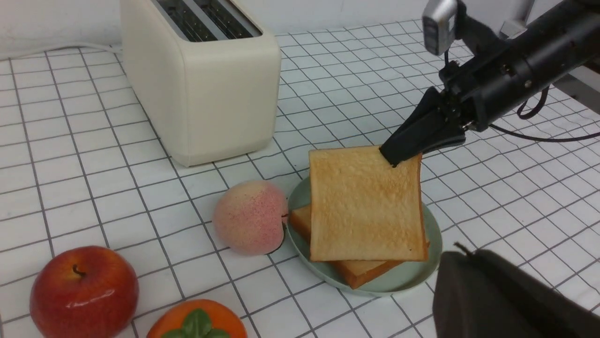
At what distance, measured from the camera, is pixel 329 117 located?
67.9 centimetres

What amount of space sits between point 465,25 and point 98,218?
412 mm

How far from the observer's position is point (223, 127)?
48.4cm

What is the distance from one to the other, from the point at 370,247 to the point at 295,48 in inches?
21.20

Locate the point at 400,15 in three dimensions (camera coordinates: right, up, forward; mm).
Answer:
(236, 383, 1024)

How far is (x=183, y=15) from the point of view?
49.4cm

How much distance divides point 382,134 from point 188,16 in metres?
0.337

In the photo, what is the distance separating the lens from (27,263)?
1.295 feet

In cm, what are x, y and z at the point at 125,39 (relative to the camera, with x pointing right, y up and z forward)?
(-23.2, 17.7, 55.8)

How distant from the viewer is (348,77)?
2.600ft

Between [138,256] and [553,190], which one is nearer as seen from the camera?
[138,256]

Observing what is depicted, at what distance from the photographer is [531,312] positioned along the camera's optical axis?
88 millimetres

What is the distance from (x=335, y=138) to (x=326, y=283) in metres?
0.262

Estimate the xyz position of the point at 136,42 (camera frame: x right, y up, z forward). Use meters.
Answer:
(-0.201, 0.160, 0.516)

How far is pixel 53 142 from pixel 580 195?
2.439ft

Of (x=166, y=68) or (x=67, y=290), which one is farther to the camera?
(x=166, y=68)

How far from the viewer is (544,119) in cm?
81.1

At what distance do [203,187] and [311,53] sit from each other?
436mm

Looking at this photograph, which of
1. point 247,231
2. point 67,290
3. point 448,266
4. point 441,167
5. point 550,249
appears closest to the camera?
point 448,266

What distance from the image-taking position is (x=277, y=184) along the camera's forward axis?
21.16 inches

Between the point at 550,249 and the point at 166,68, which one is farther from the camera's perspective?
the point at 550,249

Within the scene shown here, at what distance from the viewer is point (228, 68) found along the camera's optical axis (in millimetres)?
439

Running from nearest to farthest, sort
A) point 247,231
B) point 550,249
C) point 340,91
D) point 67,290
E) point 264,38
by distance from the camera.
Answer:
point 67,290 < point 247,231 < point 264,38 < point 550,249 < point 340,91
